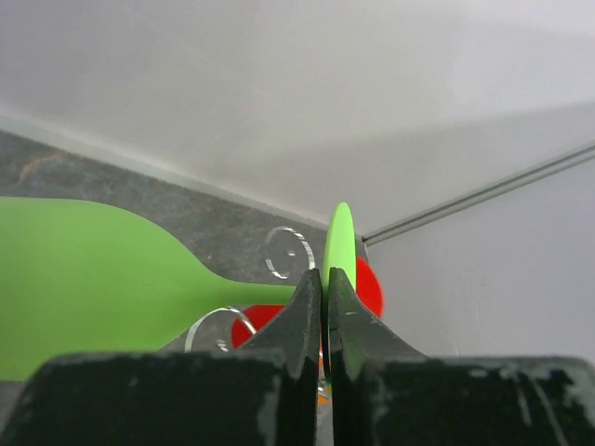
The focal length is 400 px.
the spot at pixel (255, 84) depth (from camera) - 56.4 cm
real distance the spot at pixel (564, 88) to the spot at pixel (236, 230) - 63.8 cm
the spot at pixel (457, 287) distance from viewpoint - 97.7 cm
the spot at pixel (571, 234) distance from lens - 82.9 cm
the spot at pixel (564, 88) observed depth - 64.8 cm
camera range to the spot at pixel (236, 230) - 77.7 cm
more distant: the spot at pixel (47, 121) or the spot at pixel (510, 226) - the spot at pixel (510, 226)
